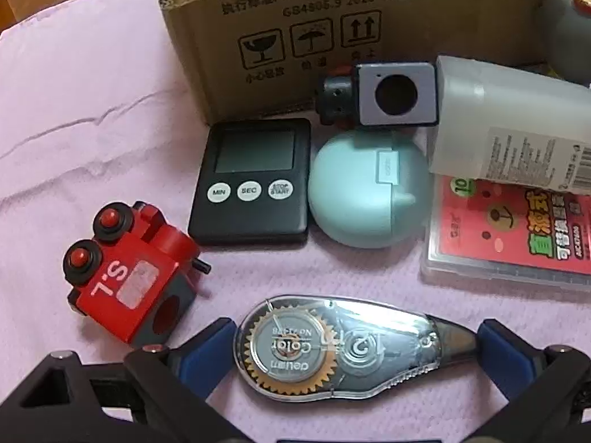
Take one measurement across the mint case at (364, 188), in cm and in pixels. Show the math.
Real size ≈ 5.1 cm
Edges: (308, 188), (432, 190)
Apparent size = √((432 - 308)² + (190 - 188)²) = 124 px
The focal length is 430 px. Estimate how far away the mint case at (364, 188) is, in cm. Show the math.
Distance from the camera = focal length × real size / apparent size = 430 × 5.1 / 124 = 17.7 cm
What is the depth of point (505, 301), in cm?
16.4
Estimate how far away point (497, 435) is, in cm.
6.3
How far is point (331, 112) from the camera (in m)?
0.175
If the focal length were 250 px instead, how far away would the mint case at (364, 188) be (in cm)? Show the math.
Distance from the camera = focal length × real size / apparent size = 250 × 5.1 / 124 = 10.3 cm
